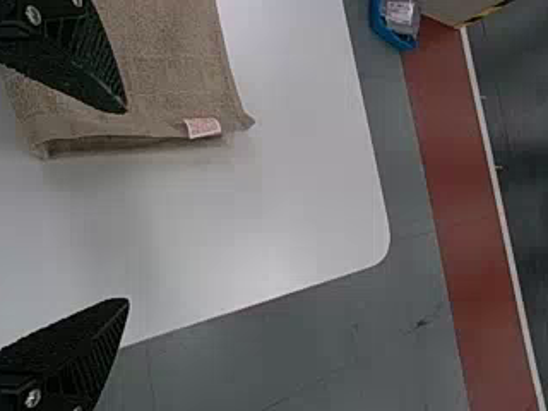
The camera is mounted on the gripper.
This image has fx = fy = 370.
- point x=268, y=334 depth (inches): 49.6
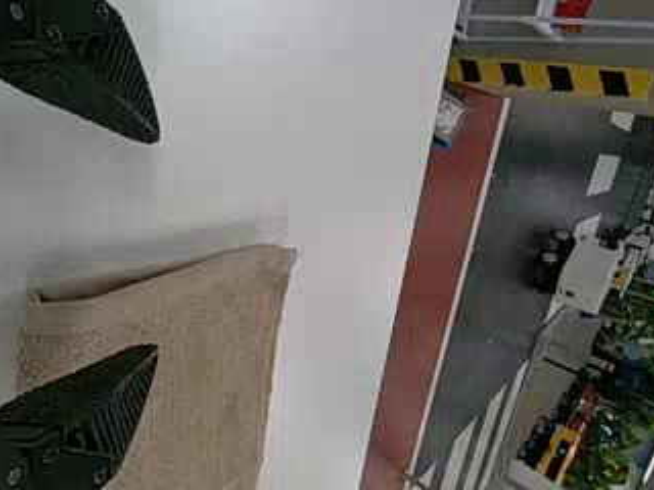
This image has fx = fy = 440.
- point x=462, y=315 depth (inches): 129.2
